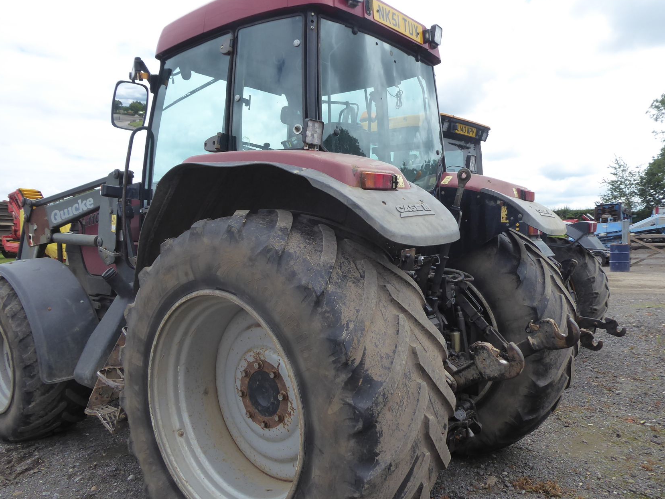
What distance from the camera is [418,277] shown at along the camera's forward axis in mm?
2318

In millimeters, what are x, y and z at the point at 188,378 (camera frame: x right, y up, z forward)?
(-649, -584, 2175)

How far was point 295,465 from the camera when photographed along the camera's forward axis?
1.94 m

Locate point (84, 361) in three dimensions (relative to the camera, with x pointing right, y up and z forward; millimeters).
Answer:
(-1436, -650, 2800)

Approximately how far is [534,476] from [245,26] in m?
2.76

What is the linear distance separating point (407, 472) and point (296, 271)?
2.29 feet

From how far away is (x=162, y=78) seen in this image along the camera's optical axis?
301 cm

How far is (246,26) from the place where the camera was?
2431 millimetres

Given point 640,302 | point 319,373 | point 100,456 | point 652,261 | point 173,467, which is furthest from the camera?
point 652,261

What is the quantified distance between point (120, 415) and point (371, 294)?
1.71m

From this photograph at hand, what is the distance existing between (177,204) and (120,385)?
3.50ft

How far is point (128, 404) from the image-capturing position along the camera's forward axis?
2.11 meters

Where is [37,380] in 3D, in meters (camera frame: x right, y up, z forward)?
(-1.83, -0.81, 2.99)

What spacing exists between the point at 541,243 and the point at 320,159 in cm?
226

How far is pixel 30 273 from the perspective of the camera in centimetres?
318

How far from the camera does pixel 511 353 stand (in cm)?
194

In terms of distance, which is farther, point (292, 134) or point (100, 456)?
point (100, 456)

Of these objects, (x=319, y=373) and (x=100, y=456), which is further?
(x=100, y=456)

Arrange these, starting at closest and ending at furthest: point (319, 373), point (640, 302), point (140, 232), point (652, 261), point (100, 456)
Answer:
1. point (319, 373)
2. point (140, 232)
3. point (100, 456)
4. point (640, 302)
5. point (652, 261)

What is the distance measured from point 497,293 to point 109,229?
2.48 meters

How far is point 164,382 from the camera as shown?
6.95ft

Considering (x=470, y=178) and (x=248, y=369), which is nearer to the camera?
(x=248, y=369)

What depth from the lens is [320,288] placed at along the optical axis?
1490mm
